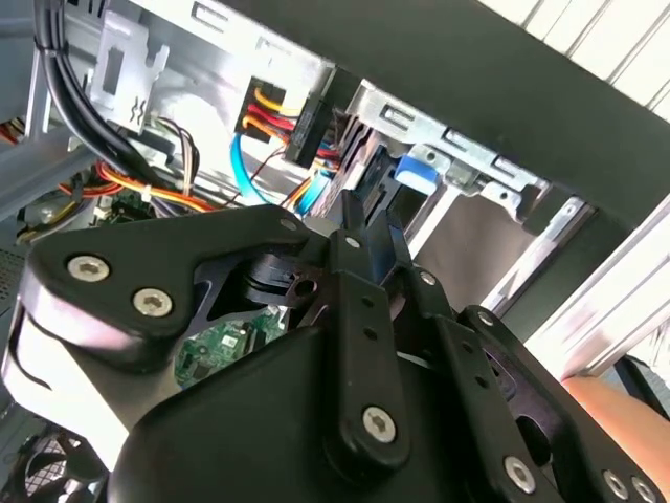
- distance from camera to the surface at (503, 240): 226 mm
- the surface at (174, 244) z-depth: 85 mm
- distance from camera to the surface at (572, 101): 136 mm
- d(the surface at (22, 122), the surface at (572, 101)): 325 mm
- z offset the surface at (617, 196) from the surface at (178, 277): 75 mm
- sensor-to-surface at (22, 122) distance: 278 mm
